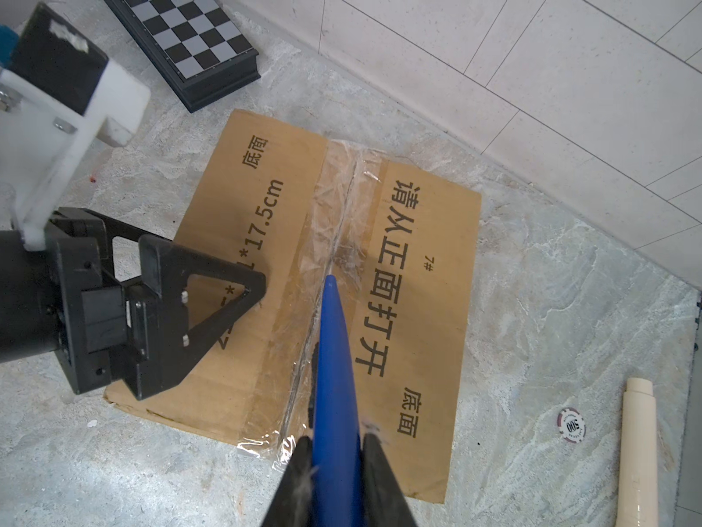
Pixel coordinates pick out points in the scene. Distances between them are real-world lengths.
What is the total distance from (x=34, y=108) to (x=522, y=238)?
54.8 centimetres

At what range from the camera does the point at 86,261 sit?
114 millimetres

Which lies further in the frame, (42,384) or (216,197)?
(42,384)

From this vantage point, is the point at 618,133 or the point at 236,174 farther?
the point at 618,133

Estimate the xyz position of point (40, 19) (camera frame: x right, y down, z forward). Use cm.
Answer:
(-12.4, -9.1, 11.6)

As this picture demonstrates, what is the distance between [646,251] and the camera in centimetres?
55.0

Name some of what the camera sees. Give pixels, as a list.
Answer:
- blue knife [333,365]

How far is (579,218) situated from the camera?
0.55 meters

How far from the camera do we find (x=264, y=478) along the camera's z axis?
310 mm

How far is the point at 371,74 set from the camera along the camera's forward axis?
1.760 feet

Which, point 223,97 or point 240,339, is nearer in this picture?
point 240,339

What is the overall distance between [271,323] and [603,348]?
20.20 inches

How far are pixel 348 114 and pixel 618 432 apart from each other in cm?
58.5

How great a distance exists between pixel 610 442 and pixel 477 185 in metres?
0.39

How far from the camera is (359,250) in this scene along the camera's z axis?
0.678ft

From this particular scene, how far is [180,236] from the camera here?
0.19 meters

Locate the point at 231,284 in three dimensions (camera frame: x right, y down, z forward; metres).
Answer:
(-0.079, 0.013, 0.187)

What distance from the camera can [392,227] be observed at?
218 mm
